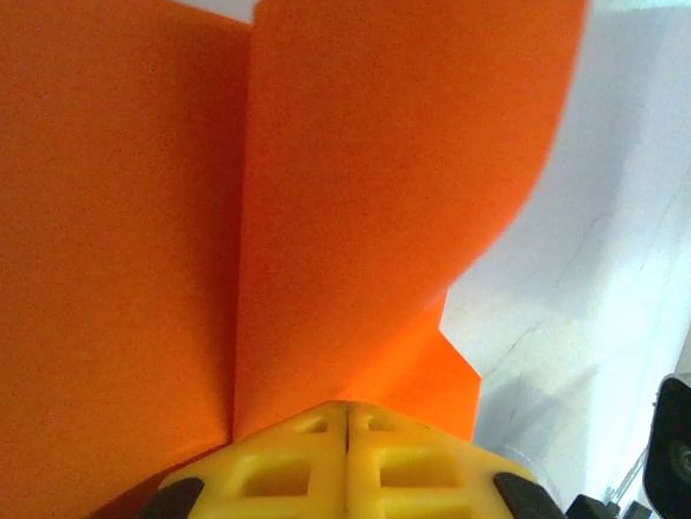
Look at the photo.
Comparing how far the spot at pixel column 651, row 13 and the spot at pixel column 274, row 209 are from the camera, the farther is the spot at pixel column 651, row 13.
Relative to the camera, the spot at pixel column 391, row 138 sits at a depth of 77 mm.
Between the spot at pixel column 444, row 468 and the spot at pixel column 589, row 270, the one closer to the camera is the spot at pixel column 444, row 468.
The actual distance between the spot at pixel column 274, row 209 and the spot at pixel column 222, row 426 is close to 34 mm.
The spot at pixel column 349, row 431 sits 78 mm from the camera.
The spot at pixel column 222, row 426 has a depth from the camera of 71 mm.
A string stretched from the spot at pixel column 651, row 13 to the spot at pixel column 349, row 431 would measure 167 mm.
